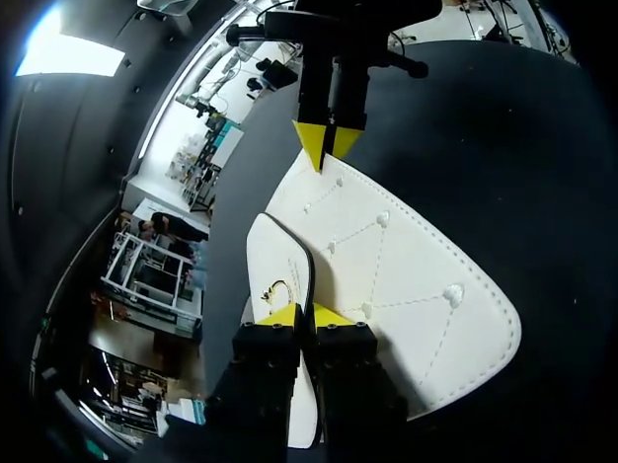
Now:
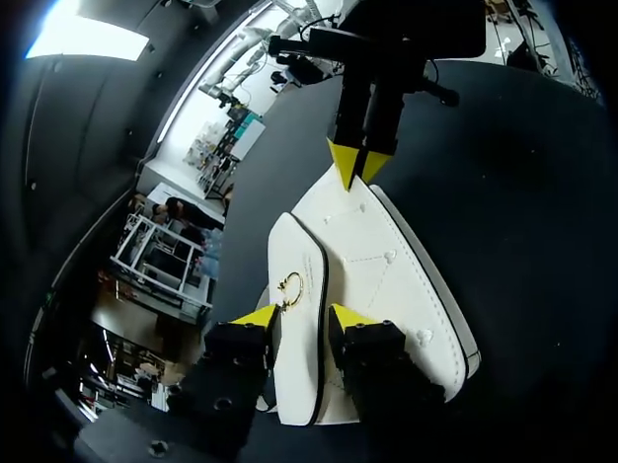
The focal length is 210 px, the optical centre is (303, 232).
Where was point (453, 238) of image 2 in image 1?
[438, 206]
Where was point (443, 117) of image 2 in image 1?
[415, 94]
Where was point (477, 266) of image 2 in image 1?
[468, 231]
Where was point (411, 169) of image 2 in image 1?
[386, 146]
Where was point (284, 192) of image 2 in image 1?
[261, 193]
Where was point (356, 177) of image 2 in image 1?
[327, 155]
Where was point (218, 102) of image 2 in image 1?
[195, 111]
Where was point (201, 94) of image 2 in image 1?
[179, 105]
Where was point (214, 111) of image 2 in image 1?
[193, 121]
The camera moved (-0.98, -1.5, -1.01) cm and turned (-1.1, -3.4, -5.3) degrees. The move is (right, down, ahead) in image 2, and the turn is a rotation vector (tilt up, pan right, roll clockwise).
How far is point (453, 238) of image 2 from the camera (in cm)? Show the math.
In image 1: (438, 206)
Lens distortion: too large to triangulate
Estimated depth ≈ 12.4 cm
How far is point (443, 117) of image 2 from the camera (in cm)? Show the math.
In image 1: (415, 94)
Lens distortion: too large to triangulate
Estimated depth ≈ 16.7 cm
